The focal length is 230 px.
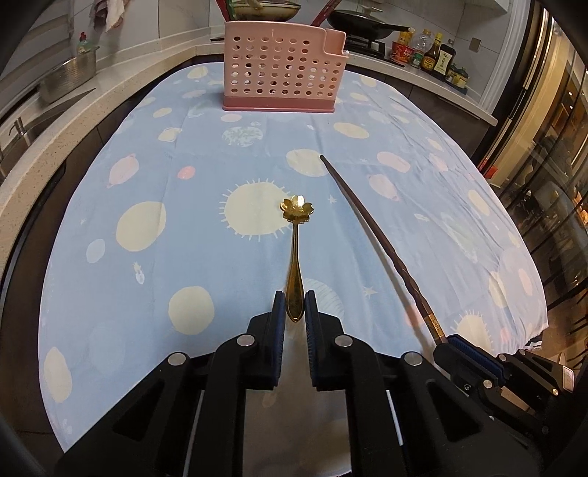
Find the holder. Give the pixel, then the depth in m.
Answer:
(281, 75), 0.264 m

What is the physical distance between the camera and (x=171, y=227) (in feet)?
0.556

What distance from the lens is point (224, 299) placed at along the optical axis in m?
0.144

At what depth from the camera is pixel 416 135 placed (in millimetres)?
348

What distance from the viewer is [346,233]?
0.191m

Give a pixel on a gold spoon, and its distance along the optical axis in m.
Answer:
(295,235), 0.183 m

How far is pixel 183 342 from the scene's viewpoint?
0.403ft

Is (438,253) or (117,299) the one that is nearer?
(117,299)

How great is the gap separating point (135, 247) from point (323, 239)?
158 mm

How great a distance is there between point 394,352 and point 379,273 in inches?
2.58

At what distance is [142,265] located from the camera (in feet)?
0.481

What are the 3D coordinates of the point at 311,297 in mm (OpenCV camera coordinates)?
(9, 31, 115)

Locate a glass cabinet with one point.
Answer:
[543,184]

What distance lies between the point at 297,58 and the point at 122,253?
12.51 inches

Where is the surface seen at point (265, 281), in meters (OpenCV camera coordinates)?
(-0.021, 0.030, 0.157)

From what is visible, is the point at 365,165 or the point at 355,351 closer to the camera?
the point at 355,351

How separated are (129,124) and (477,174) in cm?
63.9

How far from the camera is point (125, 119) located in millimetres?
268

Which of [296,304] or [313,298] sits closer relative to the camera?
[313,298]

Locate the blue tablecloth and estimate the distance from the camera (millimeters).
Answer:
[147,190], 187 millimeters

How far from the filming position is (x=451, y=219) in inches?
8.94
